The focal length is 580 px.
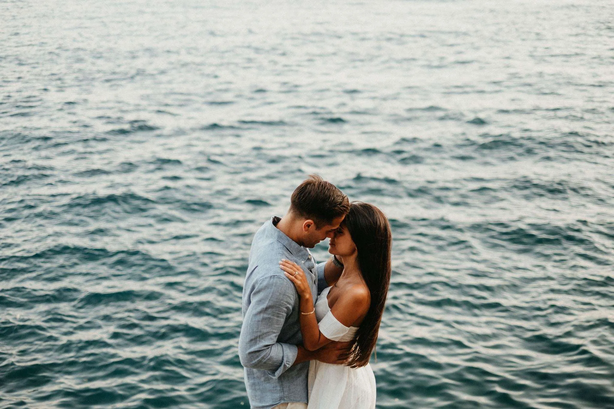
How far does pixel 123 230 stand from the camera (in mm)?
11422

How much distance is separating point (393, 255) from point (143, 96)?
11.7 metres

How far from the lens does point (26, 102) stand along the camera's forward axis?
17844 millimetres

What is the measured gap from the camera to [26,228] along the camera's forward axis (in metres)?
11.4

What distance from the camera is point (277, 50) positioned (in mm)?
25781

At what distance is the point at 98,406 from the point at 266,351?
186 inches

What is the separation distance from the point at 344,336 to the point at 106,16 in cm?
3063

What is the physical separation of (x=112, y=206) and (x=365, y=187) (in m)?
5.50

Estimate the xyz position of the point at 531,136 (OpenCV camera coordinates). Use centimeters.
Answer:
(601, -183, 1565)

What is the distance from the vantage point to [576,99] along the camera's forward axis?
18.5m

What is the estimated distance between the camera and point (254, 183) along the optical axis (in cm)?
1342

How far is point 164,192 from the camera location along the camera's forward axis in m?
12.9

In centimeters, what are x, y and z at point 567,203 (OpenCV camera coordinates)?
(552, -2, 1239)

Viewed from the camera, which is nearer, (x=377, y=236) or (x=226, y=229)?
(x=377, y=236)

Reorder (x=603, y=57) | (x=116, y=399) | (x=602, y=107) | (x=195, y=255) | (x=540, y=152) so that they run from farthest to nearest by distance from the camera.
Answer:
(x=603, y=57) > (x=602, y=107) > (x=540, y=152) > (x=195, y=255) > (x=116, y=399)

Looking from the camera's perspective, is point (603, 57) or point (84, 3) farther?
point (84, 3)

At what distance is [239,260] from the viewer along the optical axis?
10547 millimetres

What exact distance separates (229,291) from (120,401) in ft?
9.06

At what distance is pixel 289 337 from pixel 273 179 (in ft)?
32.0

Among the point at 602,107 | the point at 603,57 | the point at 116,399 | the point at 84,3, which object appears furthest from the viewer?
the point at 84,3

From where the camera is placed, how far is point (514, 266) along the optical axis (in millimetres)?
10242

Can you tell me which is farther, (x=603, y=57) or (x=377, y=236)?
(x=603, y=57)

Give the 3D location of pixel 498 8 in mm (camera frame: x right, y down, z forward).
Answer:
(10750, -10977, 32781)
